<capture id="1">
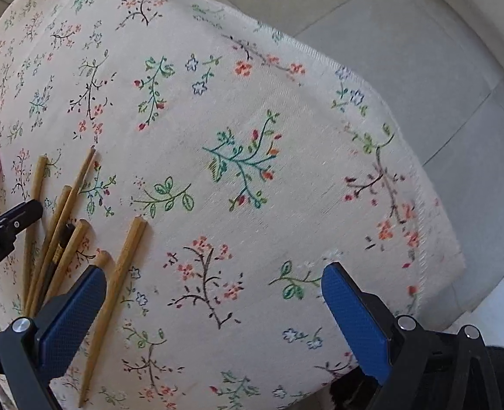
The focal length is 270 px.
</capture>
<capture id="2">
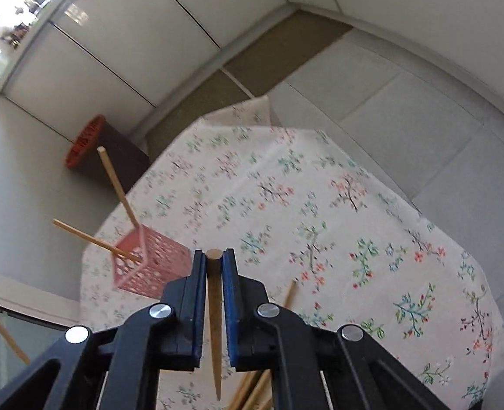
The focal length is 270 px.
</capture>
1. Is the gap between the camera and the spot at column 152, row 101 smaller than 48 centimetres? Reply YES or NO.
NO
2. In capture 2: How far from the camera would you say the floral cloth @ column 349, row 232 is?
29.6 centimetres
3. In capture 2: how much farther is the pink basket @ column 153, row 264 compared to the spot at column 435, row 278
8.9 centimetres
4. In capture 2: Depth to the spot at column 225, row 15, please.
93.7 centimetres
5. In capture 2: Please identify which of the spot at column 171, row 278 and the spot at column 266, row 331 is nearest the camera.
the spot at column 266, row 331
